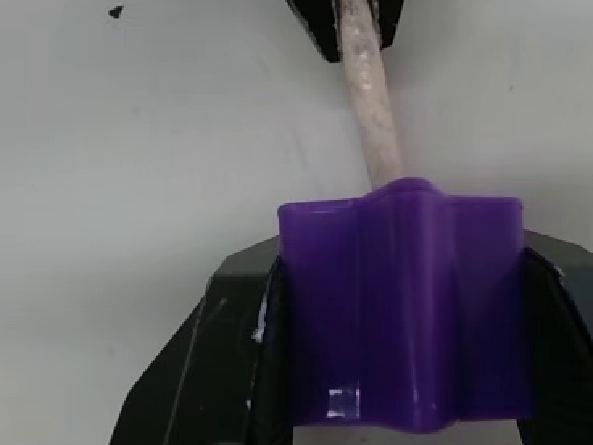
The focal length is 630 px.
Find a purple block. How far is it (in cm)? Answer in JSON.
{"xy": [403, 308], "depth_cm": 7.5}
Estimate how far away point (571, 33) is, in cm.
10.7
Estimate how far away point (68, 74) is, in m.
0.107
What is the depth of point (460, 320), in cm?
7.8
